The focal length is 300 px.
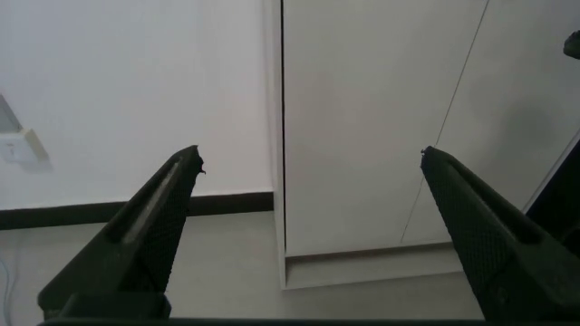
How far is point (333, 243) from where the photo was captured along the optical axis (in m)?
0.66

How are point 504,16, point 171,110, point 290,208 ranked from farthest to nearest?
point 171,110 → point 290,208 → point 504,16

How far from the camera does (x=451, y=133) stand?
518 millimetres

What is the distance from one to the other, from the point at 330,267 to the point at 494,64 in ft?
1.92

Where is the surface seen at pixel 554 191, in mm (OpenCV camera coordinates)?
(572, 53, 611)

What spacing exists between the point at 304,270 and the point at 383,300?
0.22 metres

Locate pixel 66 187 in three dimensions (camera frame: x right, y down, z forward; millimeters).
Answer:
(-629, 61, 828)

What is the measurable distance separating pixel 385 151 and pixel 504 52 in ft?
0.77

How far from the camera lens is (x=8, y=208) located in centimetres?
84.0

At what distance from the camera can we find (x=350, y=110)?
0.47 meters

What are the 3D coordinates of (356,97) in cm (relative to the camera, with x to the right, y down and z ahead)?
(10.9, -10.8, 45.5)

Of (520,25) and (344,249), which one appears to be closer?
(520,25)

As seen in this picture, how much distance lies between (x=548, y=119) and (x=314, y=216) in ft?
1.55

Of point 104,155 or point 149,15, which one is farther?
point 104,155

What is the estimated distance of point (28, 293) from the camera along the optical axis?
0.74m

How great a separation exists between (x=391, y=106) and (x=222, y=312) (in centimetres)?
59.5

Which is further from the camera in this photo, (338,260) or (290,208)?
(338,260)

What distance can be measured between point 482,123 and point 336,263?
49.1 cm

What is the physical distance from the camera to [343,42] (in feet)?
1.33

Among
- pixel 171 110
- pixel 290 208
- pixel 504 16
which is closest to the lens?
pixel 504 16

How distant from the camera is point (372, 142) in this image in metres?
0.51

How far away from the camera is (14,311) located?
71.0 centimetres

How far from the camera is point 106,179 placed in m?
0.83
